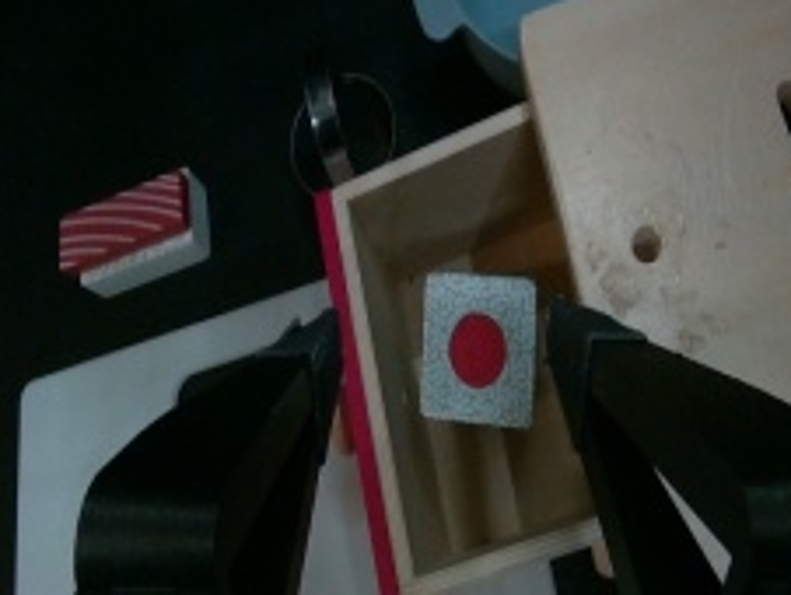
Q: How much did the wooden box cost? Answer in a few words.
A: Can't tell from the photo.
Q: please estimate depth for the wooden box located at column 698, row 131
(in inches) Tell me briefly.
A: Around 6.9 in.
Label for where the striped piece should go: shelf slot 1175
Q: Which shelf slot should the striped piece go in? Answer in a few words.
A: Shelf slot 1175
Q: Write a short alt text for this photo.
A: Gripper over a wooden box, with toy-like sushi pieces
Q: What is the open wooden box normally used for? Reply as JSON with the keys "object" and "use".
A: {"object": "wooden box", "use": "storing or carrying things"}
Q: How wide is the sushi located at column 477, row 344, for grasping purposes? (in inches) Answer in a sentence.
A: I'd say 1.4 in.
